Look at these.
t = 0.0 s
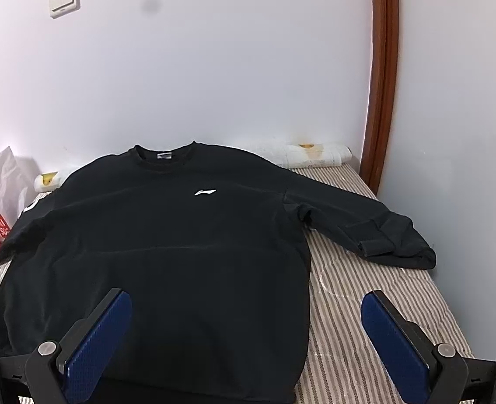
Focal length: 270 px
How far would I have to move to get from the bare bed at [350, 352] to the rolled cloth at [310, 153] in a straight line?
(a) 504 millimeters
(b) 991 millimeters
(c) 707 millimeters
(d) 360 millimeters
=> a
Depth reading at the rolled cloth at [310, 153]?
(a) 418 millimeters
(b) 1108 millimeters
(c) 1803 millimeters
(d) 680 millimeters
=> d
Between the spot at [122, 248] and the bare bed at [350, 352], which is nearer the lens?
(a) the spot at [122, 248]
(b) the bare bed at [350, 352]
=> b
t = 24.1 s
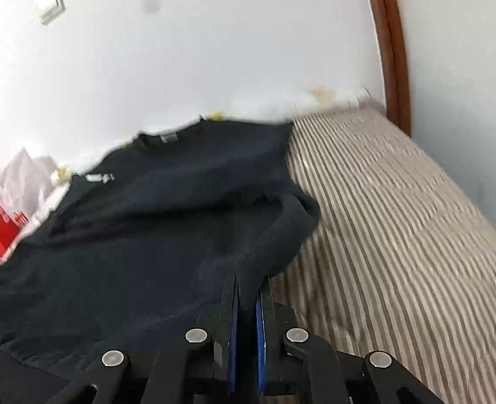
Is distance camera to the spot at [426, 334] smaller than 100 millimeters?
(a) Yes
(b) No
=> b
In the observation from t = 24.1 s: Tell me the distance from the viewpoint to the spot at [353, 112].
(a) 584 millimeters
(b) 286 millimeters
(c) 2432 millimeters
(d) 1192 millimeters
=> a
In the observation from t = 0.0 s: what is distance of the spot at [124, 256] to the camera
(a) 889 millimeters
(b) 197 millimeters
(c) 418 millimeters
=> c
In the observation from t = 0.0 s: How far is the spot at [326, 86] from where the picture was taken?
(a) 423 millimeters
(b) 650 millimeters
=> b
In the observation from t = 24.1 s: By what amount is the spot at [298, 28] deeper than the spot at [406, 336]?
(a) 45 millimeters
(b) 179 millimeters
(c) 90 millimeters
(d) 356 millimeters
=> d
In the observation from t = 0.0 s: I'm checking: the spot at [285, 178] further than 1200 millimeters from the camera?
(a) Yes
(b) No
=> b
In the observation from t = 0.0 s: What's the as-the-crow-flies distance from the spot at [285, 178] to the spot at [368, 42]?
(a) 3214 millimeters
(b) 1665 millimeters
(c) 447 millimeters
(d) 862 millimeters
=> c
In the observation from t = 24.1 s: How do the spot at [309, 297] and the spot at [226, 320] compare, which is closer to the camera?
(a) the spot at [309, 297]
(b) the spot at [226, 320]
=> b
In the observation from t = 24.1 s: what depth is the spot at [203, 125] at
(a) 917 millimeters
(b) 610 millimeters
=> b
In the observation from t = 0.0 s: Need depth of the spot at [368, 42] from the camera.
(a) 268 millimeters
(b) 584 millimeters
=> b
